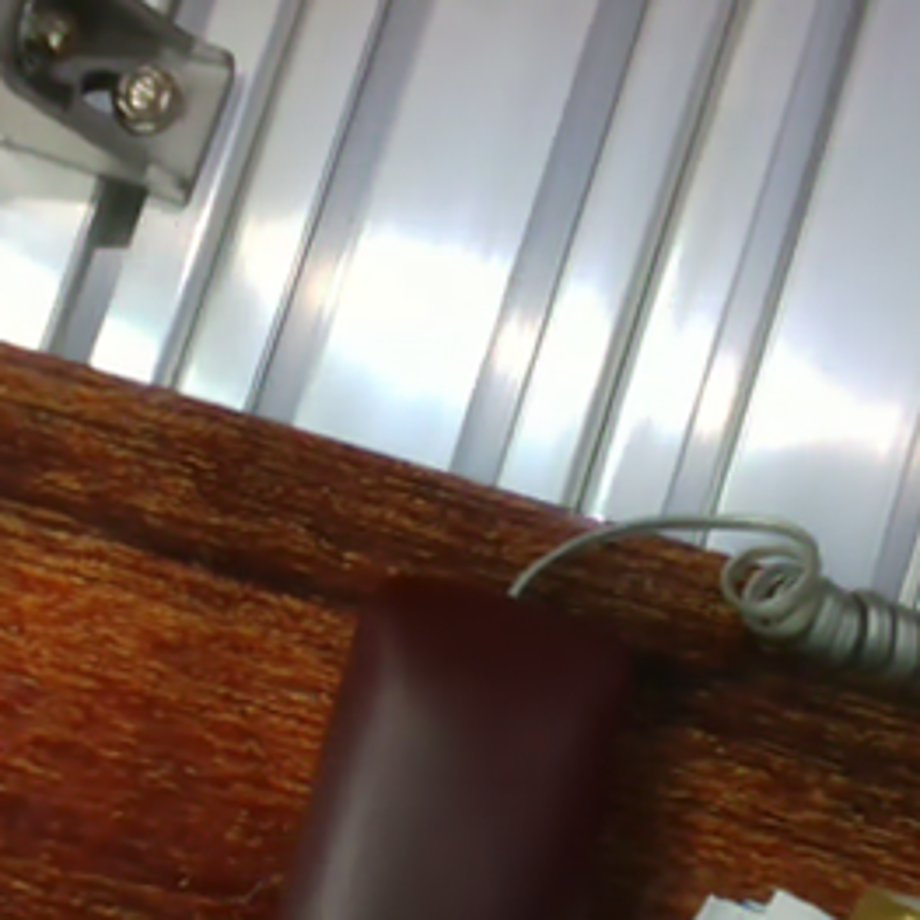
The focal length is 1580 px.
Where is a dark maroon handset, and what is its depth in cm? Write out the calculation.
Position in the image: (442, 872)
Edges: (305, 821), (590, 874)
Apparent size = sqrt((590 - 305)^2 + (874 - 821)^2) = 290 px
True size ≈ 4.7 cm
Depth = focal length * true size / apparent size = 1580 * 4.7 / 290 = 25.6 cm
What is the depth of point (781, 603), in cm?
27.0
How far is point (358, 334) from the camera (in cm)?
29.3
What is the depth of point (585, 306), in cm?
29.4
